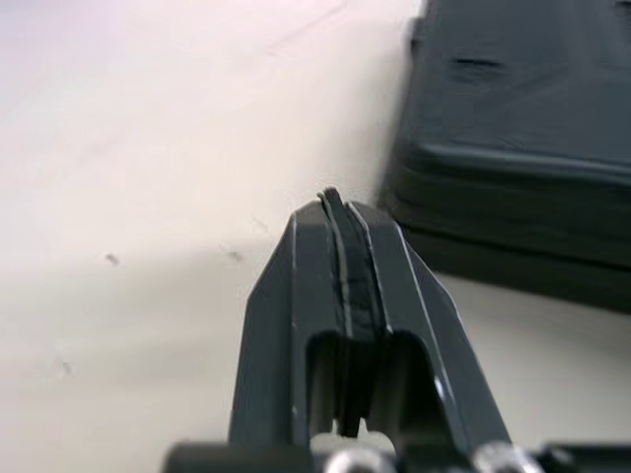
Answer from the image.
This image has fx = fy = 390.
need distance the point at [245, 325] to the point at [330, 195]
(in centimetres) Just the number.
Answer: 3.7
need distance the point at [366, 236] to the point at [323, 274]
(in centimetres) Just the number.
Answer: 1.2
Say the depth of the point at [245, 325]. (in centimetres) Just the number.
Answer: 6.0
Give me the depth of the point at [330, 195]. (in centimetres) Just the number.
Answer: 8.5
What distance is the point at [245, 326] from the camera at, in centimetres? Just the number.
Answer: 6.0
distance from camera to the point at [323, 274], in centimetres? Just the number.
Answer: 6.3
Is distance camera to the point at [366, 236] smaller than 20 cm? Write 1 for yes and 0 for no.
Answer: 1
